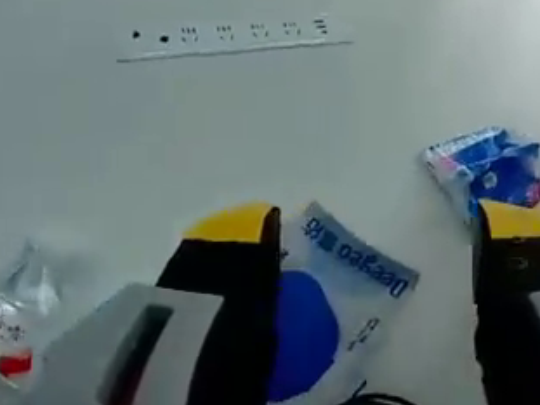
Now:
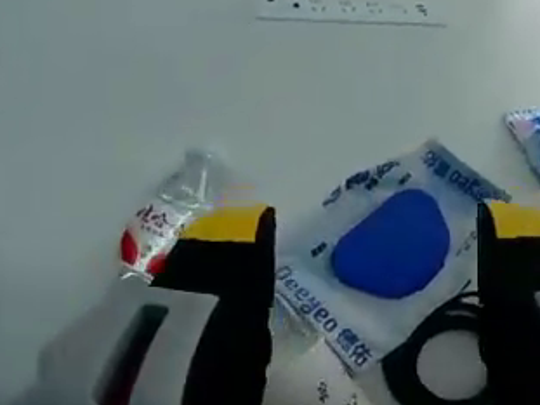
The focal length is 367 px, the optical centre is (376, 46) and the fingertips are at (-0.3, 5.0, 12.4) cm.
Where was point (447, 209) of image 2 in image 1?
[334, 293]
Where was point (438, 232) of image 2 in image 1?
[324, 322]
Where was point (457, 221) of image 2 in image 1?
[348, 306]
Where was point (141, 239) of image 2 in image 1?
out of view
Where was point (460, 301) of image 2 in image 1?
[360, 400]
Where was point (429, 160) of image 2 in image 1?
[312, 231]
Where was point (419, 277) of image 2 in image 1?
[303, 376]
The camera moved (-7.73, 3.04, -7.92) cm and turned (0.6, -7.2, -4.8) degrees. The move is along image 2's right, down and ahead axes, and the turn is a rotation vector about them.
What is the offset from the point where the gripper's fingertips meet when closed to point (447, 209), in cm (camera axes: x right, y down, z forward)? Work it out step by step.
In image 1: (334, 293)
Lens distortion: too large to triangulate
Depth ≈ 29.4 cm
Right of the camera ≈ 6.2 cm
Down from the camera ≈ 14.2 cm
From the fingertips = (right, down, depth) − fingertips = (6.2, 14.2, 29.4) − (-0.3, 5.0, 12.4) = (6.5, 9.2, 17.0) cm
Between the fingers? no
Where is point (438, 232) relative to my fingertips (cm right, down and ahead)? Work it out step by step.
In image 1: (324, 322)
Lens distortion: too large to triangulate
Depth ≈ 27.1 cm
Right of the camera ≈ 5.1 cm
Down from the camera ≈ 15.2 cm
From the fingertips = (right, down, depth) − fingertips = (5.1, 15.2, 27.1) − (-0.3, 5.0, 12.4) = (5.4, 10.2, 14.7) cm
Between the fingers? no
